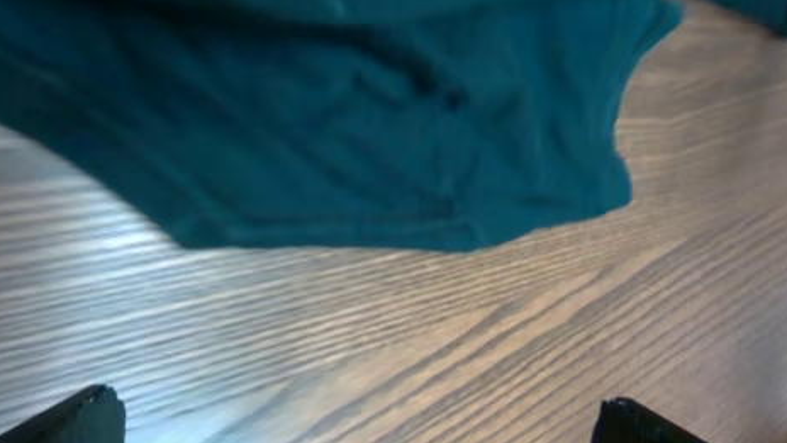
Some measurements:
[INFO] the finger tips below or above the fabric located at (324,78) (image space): below
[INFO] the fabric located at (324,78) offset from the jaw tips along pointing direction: 12.4 centimeters
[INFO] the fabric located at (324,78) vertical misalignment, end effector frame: up by 3.2 centimeters
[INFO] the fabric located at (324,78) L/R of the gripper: left
